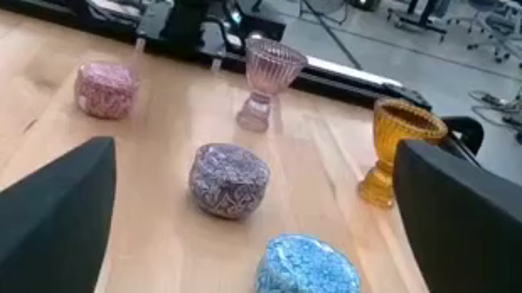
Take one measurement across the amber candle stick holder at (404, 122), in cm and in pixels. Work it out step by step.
True size ~ 9.8 cm
Edges: (358, 186), (419, 108)
Apparent size = sqrt((419 - 358)**2 + (186 - 108)**2) = 99 px
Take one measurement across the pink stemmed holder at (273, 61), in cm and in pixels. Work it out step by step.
True size ~ 10.1 cm
Edges: (265, 130), (277, 42)
Apparent size = sqrt((277 - 265)**2 + (130 - 42)**2) = 89 px
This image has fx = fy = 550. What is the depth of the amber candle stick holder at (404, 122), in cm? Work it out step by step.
Distance = focal length * true size / apparent size = 550 * 9.8 / 99 = 54.4 cm
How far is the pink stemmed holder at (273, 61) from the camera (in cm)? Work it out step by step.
Distance = focal length * true size / apparent size = 550 * 10.1 / 89 = 62.4 cm
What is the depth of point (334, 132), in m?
0.67
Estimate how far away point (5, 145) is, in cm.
44.1
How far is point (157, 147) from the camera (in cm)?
51.0
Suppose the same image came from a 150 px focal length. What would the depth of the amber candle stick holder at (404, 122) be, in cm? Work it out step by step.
Distance = focal length * true size / apparent size = 150 * 9.8 / 99 = 14.8 cm
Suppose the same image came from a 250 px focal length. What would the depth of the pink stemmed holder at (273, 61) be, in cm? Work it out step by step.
Distance = focal length * true size / apparent size = 250 * 10.1 / 89 = 28.4 cm
